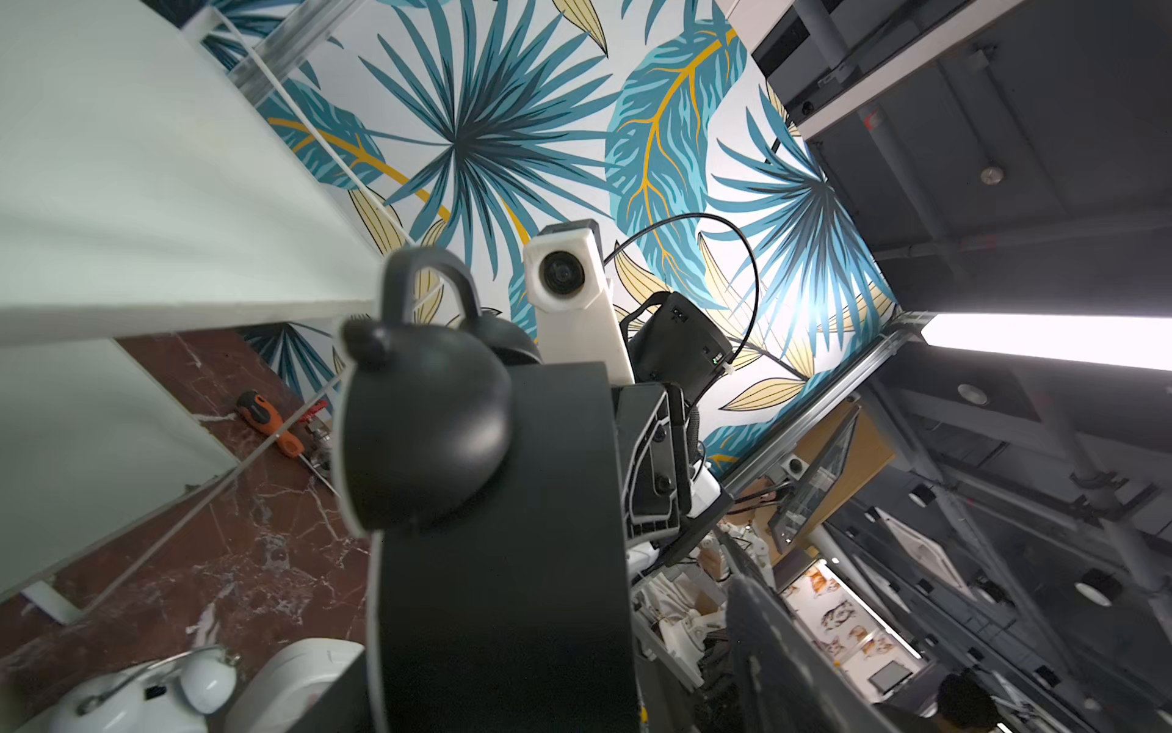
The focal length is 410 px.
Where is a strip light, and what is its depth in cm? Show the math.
Position in the image: (1045, 339)
Opposite edges: (1046, 358), (1049, 314)
Size in the image = √((1049 - 1046)² + (358 - 314)²) = 44 px
True size ≈ 6.2 cm
Distance = focal length × true size / size in the image = 410 × 6.2 / 44 = 57.8 cm
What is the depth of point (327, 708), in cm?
6.0
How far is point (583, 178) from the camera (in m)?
0.708
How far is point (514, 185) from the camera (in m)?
0.702
